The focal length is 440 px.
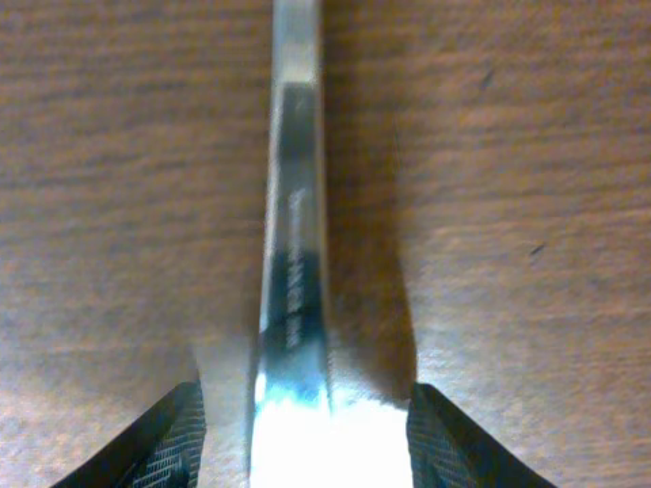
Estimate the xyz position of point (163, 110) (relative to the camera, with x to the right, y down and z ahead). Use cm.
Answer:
(-3.1, -2.5, 8.2)

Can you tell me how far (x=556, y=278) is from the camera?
99 mm

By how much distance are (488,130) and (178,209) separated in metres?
0.064

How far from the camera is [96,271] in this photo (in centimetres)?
8.7

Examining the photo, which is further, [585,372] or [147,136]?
[585,372]

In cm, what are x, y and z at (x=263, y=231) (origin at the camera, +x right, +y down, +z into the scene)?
(-1.3, -0.3, 8.9)

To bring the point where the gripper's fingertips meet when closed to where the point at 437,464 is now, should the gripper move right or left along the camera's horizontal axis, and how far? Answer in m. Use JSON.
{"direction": "right", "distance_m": 0.024}

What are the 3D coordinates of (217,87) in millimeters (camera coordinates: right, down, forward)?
(-21, -30, 82)

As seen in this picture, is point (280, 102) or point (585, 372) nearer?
point (280, 102)

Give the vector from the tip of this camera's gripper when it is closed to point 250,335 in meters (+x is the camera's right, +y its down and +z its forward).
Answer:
(-0.011, -0.015, -0.001)

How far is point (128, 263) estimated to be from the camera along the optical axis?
88 mm

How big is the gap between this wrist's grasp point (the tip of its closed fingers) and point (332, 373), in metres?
0.010

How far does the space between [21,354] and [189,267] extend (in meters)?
0.041

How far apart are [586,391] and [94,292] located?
0.114m

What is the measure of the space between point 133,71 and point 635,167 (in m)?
0.103

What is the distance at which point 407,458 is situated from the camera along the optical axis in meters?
0.105

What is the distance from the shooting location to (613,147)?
0.093 meters

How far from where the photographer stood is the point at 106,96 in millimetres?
80

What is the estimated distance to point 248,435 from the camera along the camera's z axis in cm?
10.0

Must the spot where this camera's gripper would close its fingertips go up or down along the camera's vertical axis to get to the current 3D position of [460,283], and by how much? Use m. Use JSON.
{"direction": "up", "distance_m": 0.026}

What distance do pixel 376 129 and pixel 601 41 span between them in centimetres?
4.7

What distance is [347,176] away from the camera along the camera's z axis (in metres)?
0.089

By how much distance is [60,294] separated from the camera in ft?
0.287

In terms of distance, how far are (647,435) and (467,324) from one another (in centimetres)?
5.7

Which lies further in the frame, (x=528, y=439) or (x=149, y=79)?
(x=528, y=439)
